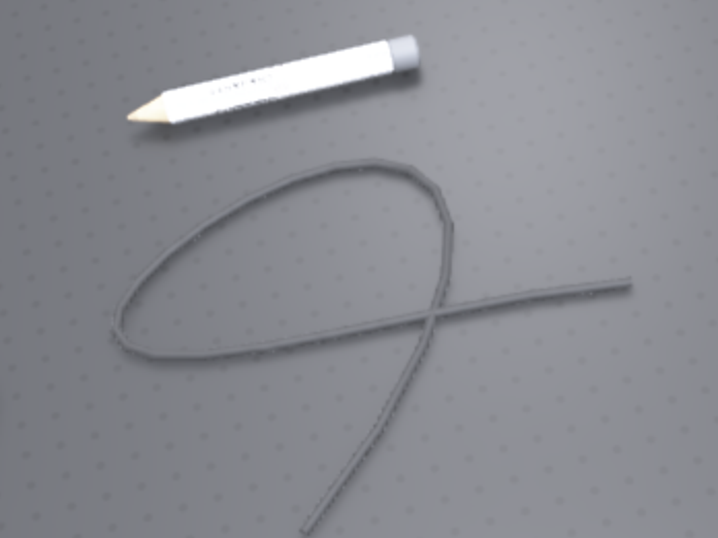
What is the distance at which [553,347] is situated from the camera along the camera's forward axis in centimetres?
43.8

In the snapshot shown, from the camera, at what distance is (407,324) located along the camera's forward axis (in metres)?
0.447

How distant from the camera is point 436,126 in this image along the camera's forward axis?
0.489m

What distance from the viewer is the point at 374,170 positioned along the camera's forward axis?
0.482 metres

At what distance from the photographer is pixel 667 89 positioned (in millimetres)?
487

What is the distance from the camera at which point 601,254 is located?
0.454 meters
